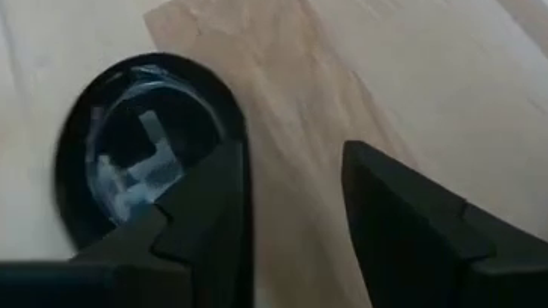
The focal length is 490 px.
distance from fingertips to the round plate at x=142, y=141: 4.2 cm
